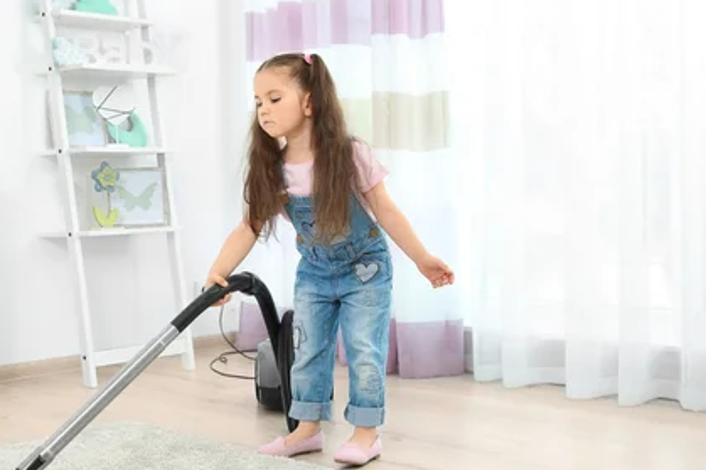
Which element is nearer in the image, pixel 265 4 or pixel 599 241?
pixel 599 241

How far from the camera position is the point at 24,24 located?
3.11m

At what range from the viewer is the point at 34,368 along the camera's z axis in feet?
10.2

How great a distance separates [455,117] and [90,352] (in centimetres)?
132

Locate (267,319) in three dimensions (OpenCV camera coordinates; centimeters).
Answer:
(-18, 18, 210)

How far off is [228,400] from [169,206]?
0.89m

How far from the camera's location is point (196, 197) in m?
3.62

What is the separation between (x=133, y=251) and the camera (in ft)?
11.2

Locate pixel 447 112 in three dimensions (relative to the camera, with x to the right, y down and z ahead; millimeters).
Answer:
(278, -362, 2885)

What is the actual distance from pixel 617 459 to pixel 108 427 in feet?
3.78

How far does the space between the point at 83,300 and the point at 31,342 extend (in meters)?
0.25

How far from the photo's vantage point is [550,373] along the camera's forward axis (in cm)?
276

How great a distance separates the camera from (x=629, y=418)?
2358 millimetres

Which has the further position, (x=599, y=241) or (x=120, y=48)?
(x=120, y=48)

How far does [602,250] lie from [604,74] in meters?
0.45

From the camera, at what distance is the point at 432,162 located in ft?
9.52

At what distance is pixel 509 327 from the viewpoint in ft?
8.99

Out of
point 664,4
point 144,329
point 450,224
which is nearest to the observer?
point 664,4

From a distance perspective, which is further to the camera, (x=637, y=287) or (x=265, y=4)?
(x=265, y=4)

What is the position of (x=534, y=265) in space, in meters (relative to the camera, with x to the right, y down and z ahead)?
(0.50, 0.08, 2.73)

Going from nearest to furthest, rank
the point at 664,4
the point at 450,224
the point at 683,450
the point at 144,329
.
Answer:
the point at 683,450 → the point at 664,4 → the point at 450,224 → the point at 144,329

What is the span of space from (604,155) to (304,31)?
1181 mm

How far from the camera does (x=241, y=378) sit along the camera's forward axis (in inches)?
119
